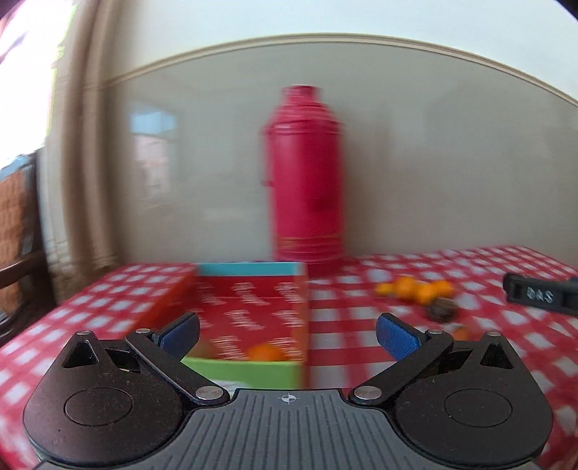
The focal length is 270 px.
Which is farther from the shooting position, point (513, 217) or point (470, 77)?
point (513, 217)

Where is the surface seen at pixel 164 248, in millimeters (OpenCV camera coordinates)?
(-322, -5, 647)

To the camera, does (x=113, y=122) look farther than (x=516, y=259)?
Yes

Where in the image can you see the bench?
(24, 265)

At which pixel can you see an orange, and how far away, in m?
(266, 353), 0.225 m

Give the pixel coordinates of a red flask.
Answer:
(307,177)

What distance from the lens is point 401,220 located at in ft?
1.954

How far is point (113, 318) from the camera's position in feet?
1.124

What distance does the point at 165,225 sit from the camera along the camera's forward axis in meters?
0.633

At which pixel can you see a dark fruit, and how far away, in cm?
(443,309), 29.4 cm

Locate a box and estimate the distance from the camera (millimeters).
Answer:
(249, 371), 178 millimeters

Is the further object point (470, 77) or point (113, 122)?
point (113, 122)

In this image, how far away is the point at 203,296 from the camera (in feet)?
1.349

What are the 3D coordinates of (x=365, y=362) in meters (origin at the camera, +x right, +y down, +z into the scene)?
(0.079, 0.115, 0.253)

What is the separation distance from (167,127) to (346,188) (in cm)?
46.2

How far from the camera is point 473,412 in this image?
45 millimetres

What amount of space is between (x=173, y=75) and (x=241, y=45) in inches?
7.55

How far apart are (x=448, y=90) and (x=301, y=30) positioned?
1.305ft

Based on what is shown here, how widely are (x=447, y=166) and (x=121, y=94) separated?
888 millimetres

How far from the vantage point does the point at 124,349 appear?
0.261 feet

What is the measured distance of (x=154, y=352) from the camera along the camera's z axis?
0.077 metres

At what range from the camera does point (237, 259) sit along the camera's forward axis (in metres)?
0.640
